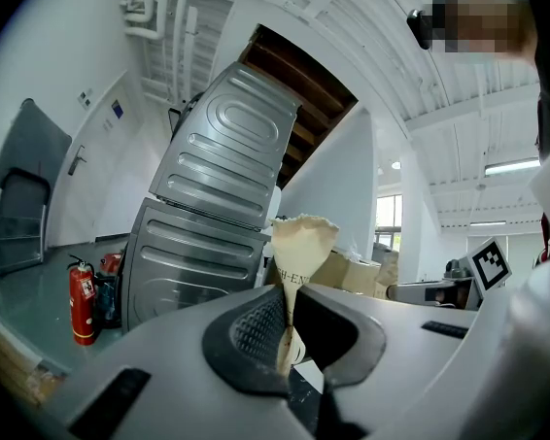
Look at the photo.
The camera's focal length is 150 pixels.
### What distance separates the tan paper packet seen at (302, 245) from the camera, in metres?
approx. 0.099 meters

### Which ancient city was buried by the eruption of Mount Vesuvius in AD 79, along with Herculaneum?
Pompeii was buried by that eruption along with Herculaneum.

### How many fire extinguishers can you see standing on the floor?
There is one fire extinguisher on the floor.

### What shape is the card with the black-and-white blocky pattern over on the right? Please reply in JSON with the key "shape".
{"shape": "square"}

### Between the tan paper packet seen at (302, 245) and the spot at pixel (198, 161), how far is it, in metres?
approx. 0.570 meters

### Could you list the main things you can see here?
I can see a black gripper holding a piece of tan paper, two stacked grey metal appliances, a red fire extinguisher, a door, a folded dark chair, a window and ceiling lights.

